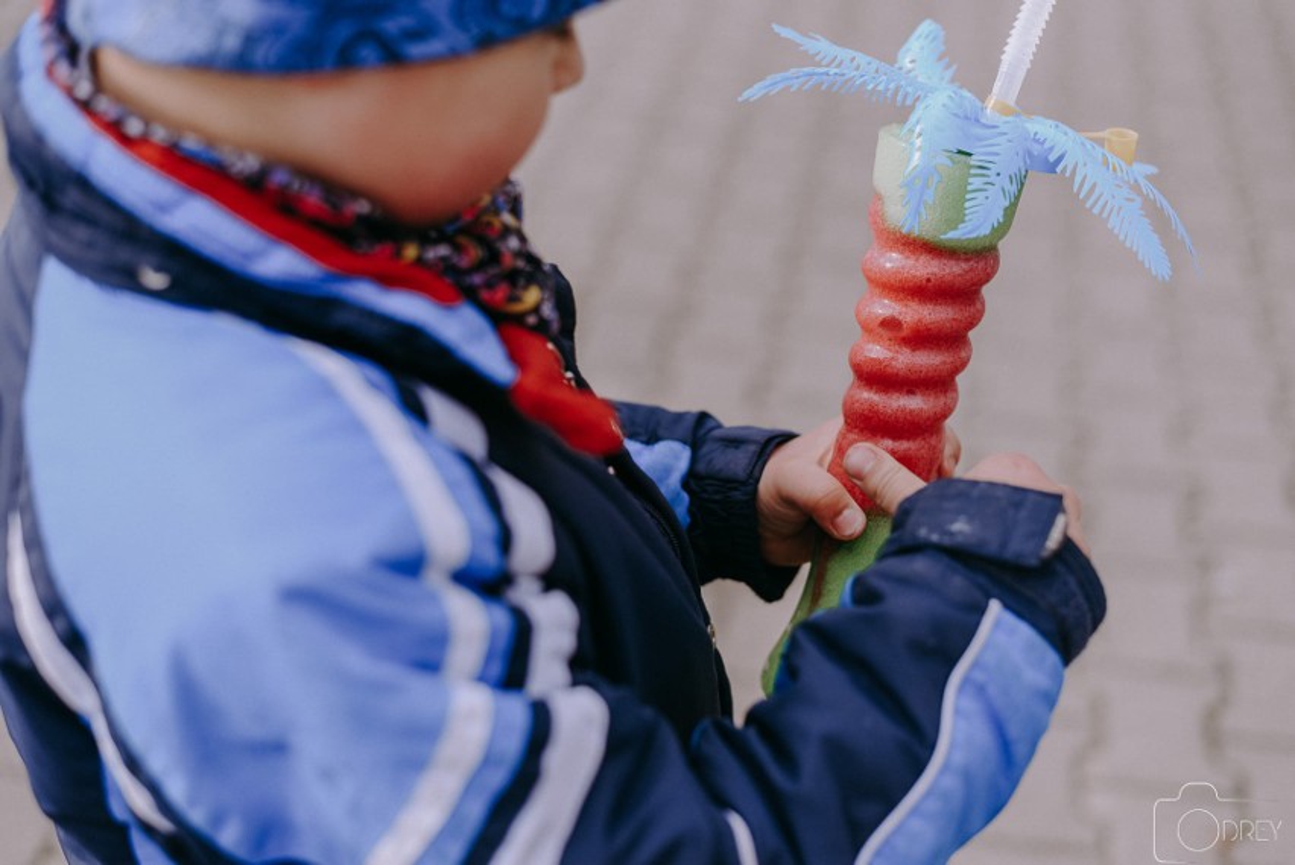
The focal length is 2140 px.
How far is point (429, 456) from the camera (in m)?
0.67
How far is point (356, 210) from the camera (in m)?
0.68
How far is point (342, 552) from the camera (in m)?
0.64
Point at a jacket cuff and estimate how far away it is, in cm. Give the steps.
Position in the image: (1010, 554)
Opposite edges: (915, 493), (1104, 614)
Apparent size = √((1104 - 915)² + (614 - 493)²) = 224 px
Real size ≈ 8.5 cm
Distance from the camera = focal length × real size / apparent size = 2140 × 8.5 / 224 = 81.2 cm
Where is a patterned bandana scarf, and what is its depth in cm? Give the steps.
Position in the image: (382, 240)
Opposite edges: (44, 35), (614, 409)
Apparent size = √((614 - 44)² + (409 - 35)²) = 682 px
Real size ≈ 23.1 cm
Distance from the camera = focal length × real size / apparent size = 2140 × 23.1 / 682 = 72.5 cm
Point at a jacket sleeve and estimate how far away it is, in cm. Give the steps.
Position in the image: (710, 487)
Opposite edges: (654, 406), (777, 598)
Apparent size = √((777 - 654)² + (598 - 406)²) = 228 px
Real size ≈ 10.8 cm
Distance from the camera = focal length × real size / apparent size = 2140 × 10.8 / 228 = 101.4 cm
